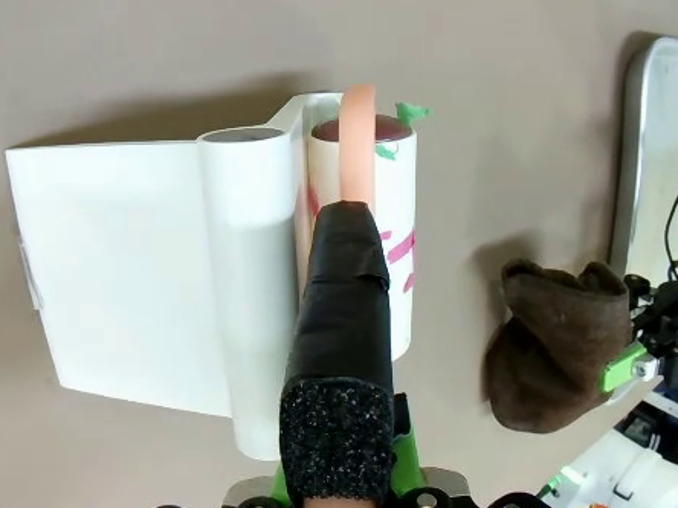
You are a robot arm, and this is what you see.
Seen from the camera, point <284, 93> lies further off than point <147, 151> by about 7.5 cm.
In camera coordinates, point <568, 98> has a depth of 36.3 cm.
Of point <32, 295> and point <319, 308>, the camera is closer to point <319, 308>.
